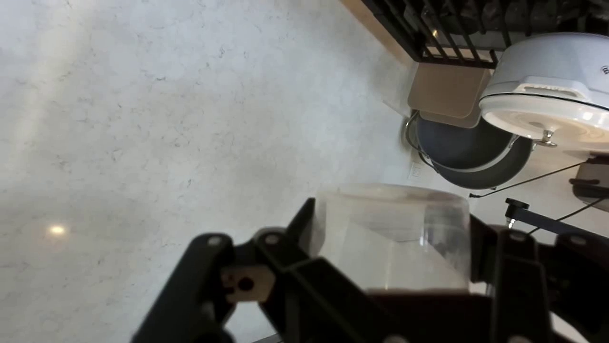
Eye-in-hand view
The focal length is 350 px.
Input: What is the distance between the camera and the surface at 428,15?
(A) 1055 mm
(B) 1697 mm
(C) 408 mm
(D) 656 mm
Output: D
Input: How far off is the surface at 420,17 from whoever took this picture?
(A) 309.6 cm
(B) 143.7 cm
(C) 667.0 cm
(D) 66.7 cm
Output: D
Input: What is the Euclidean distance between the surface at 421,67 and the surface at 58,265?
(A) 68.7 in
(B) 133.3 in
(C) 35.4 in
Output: C
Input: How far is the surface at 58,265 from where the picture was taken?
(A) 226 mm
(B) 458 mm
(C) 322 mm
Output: B
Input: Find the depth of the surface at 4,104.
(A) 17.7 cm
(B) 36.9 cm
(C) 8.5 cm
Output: B
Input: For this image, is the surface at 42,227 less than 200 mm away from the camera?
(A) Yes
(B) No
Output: B
